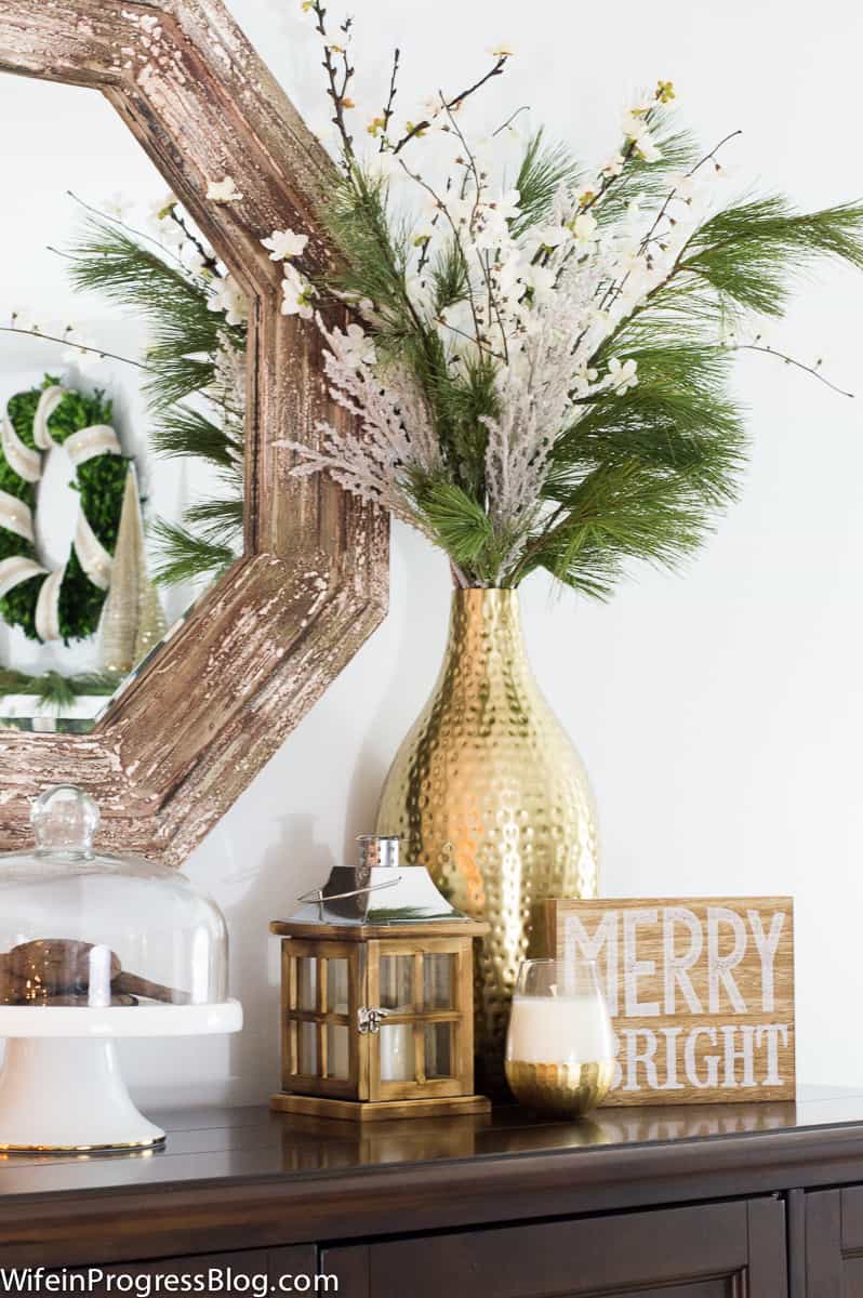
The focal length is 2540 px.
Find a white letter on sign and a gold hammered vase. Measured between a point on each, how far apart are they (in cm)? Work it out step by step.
White letter on sign: at (725, 961), depth ≈ 212.4 cm
Gold hammered vase: at (491, 799), depth ≈ 210.4 cm
Gap in the image plane ≈ 23.8 cm
Depth gap = 212.4 - 210.4 = 2.0 cm
Straight-line distance = √(gap in the image plane² + depth gap²) = √(23.8² + 2.0²) = 23.9 cm
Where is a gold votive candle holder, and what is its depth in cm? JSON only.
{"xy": [559, 1038], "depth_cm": 199.5}
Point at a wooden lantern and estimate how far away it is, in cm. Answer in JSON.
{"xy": [376, 1002], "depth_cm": 198.3}
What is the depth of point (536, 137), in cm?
233.8
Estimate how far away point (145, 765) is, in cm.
207.1
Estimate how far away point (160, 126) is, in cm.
212.9
